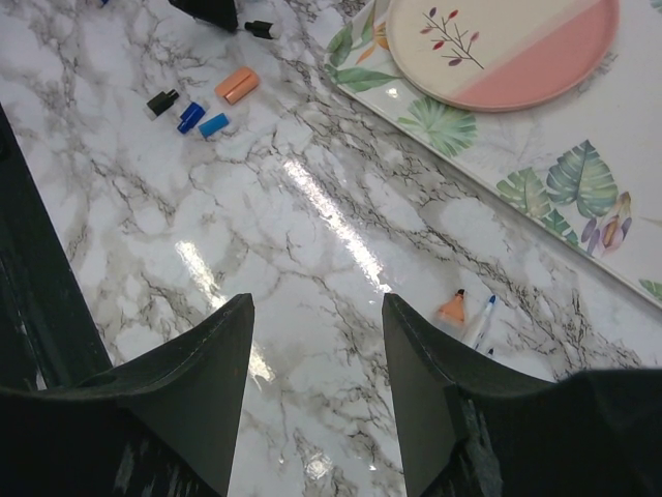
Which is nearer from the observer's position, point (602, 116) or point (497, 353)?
point (497, 353)

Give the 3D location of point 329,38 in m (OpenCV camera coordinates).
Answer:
(-0.005, -0.227, 0.433)

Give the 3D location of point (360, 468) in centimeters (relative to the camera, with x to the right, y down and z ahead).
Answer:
(2.0, 16.6, 30.8)

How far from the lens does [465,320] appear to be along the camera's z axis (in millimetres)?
326

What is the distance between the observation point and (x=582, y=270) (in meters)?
0.325

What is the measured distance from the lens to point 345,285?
35.1 cm

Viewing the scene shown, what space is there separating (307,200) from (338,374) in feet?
0.519

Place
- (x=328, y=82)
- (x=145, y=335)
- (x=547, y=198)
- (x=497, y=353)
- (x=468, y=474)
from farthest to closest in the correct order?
(x=328, y=82)
(x=145, y=335)
(x=547, y=198)
(x=497, y=353)
(x=468, y=474)

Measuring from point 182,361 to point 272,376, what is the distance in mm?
264

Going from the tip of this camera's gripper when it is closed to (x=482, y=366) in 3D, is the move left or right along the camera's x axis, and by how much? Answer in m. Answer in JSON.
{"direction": "right", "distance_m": 0.036}

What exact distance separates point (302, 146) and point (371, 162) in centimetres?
7.1

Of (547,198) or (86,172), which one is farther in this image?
(86,172)

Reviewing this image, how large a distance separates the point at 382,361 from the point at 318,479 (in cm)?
10.2

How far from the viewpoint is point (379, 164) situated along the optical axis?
38.0 cm

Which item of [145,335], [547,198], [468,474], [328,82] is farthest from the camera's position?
[328,82]

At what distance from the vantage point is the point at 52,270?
15.75 inches

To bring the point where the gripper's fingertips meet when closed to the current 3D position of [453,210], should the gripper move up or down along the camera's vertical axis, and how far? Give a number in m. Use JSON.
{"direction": "up", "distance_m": 0.055}

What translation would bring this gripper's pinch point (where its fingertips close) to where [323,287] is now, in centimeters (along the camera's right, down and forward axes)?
(-0.3, 1.2, 20.5)

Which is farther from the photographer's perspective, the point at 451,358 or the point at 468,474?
the point at 451,358

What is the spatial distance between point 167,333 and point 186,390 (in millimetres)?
308

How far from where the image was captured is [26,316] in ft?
1.274

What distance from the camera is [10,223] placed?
42.4 centimetres

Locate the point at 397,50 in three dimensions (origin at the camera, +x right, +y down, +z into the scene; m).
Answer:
(0.063, -0.198, 0.399)

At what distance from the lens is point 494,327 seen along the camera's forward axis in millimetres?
323

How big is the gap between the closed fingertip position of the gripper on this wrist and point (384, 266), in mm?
208

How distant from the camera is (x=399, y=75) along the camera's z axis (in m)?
0.400

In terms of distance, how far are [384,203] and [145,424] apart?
1.051ft
